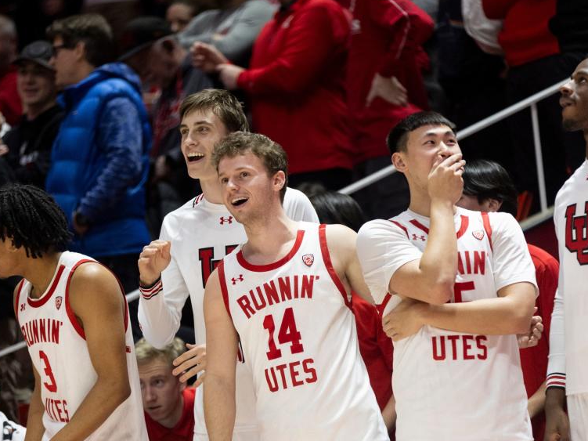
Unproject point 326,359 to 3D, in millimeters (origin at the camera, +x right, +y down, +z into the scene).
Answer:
(122, 525, 8338)

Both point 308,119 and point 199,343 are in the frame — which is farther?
point 308,119

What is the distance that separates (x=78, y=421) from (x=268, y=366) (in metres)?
0.91

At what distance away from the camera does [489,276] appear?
330 inches

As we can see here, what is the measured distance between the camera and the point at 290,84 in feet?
46.9

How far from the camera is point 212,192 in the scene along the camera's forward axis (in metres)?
9.79

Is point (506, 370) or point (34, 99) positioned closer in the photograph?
point (506, 370)

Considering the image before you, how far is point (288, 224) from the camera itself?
8.79 metres

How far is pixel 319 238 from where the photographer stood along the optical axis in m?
8.69

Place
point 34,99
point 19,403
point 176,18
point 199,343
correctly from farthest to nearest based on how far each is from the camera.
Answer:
point 176,18 > point 34,99 > point 19,403 > point 199,343

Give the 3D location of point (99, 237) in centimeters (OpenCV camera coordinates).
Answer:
(-126, 11, 1419)

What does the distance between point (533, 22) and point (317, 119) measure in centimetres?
164

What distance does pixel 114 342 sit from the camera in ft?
29.4

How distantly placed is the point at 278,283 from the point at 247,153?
56 centimetres

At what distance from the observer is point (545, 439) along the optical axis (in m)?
9.13

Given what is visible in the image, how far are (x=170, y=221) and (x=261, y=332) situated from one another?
5.01 ft

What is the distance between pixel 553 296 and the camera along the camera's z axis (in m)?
10.3

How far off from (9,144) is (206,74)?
1571 millimetres

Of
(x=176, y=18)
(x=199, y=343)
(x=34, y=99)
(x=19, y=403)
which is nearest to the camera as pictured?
(x=199, y=343)

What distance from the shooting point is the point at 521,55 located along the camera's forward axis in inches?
550

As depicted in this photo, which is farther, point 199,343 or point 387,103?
point 387,103

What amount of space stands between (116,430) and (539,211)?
5.60m

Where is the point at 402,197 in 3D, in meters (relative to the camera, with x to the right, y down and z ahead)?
(0.69, -0.14, 13.94)
